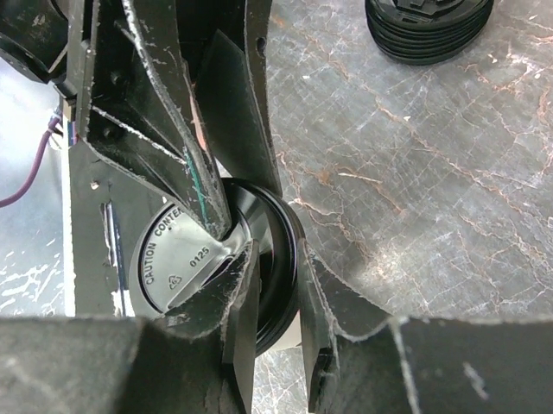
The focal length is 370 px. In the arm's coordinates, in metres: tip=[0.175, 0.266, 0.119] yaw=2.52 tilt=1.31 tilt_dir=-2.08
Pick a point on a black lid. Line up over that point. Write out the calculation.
Black lid: pixel (423, 30)
Where the gripper would land: (282, 252)
Error right in the picture ≈ 0.074 m
Error up in the picture ≈ 0.176 m
Picture right, in the arm's axes = (cos(yaw), sin(yaw)) = (cos(2.52), sin(2.52)) = (-0.813, 0.582)
Picture up, in the arm's axes = (-sin(yaw), cos(yaw)) = (-0.582, -0.813)
Move = error right × picture right + error up × picture up = 0.074 × (-0.813, 0.582) + 0.176 × (-0.582, -0.813) = (-0.163, -0.100) m
New position = tip + move = (0.175, 0.266) + (-0.163, -0.100) = (0.012, 0.166) m
Distance to move = √((-0.163)² + (-0.100)²) = 0.191 m
Lined up to begin with (within 0.02 m)? 0.191 ≥ 0.02, so no
